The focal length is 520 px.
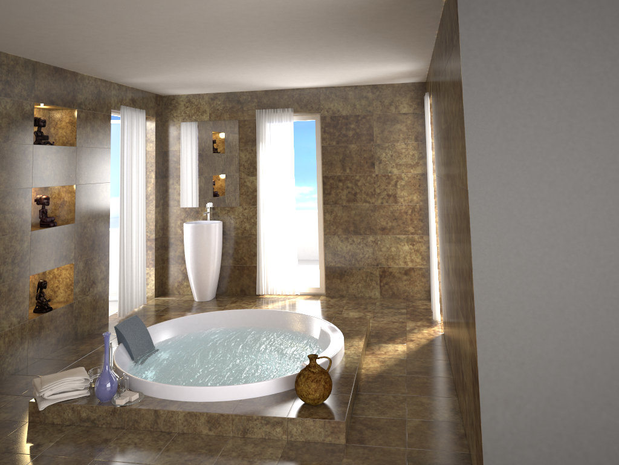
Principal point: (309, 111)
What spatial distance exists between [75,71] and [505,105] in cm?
410

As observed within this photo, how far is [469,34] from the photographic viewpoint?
240 cm

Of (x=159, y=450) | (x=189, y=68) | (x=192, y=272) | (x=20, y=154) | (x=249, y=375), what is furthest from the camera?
(x=192, y=272)

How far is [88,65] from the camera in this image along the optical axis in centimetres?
470

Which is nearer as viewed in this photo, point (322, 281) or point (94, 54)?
point (94, 54)

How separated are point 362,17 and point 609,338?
7.12ft

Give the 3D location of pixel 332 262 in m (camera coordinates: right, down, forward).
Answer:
(0.28, 1.78, 6.19)

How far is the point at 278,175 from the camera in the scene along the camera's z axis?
6.40 metres

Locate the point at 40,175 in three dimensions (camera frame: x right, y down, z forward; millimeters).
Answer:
(-2296, 537, 4453)

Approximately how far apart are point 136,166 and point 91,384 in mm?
2794

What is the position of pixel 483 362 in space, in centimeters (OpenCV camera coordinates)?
(75, 108, 226)

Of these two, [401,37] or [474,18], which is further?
[401,37]

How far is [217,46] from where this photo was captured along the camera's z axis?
162 inches

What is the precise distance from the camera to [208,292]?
6114 mm

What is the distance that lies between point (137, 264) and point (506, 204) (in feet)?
15.4

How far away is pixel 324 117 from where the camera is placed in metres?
6.37

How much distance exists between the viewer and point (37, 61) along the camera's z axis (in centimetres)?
448

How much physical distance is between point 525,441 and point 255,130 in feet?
15.5

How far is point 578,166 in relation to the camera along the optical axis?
2265 mm

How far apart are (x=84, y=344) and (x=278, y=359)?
192 cm

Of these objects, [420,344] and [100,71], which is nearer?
[420,344]

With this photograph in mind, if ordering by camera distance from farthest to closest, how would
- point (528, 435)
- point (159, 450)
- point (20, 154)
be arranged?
point (20, 154)
point (159, 450)
point (528, 435)

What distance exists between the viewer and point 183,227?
6.56 metres
